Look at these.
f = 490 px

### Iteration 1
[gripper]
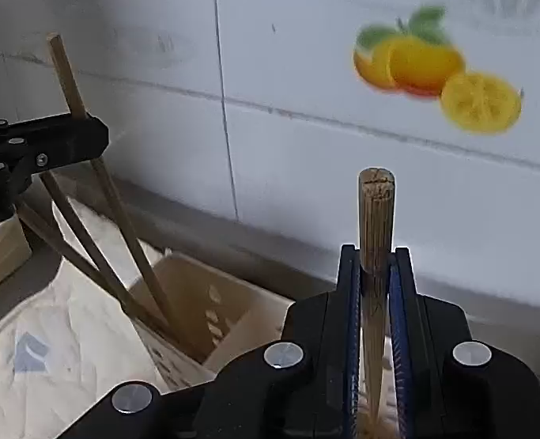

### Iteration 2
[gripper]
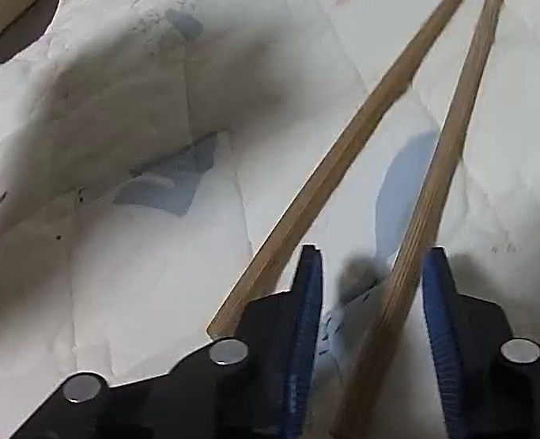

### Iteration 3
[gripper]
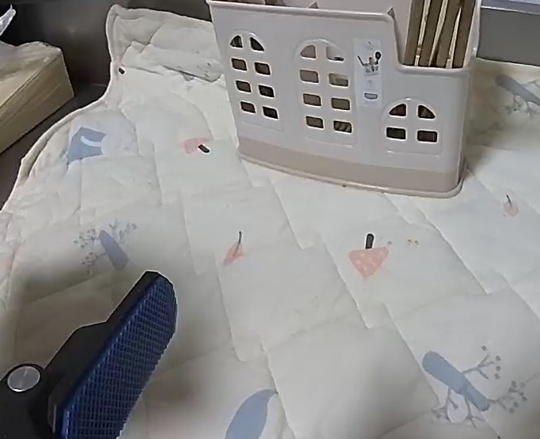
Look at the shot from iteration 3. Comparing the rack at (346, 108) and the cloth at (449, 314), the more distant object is the rack.
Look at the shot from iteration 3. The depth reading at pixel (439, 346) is 25 cm.
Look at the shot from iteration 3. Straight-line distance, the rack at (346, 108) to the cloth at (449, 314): 15 cm.
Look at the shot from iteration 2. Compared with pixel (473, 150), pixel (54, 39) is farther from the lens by 15 cm.
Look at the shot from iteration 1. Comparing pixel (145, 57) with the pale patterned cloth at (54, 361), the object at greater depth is the pale patterned cloth at (54, 361).
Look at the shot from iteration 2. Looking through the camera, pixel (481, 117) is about 15 cm away.
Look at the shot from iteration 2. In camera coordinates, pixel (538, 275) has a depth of 12 cm.
